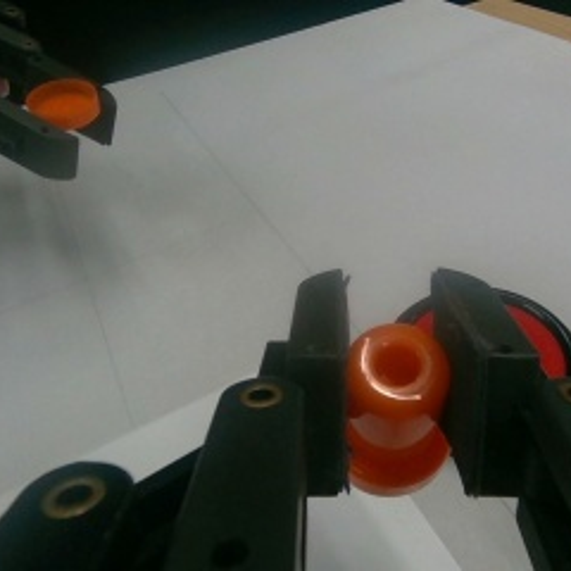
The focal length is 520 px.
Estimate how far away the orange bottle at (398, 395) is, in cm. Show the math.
Physical size ≈ 3.0 cm
Edge pixels: (398, 324), (398, 493)
Size in the image = 493 - 324 = 169 px
Distance = focal length · physical size / size in the image = 520 · 3.0 / 169 = 9.2 cm
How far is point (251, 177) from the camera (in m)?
0.304
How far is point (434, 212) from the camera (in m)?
0.262
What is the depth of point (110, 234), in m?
0.274
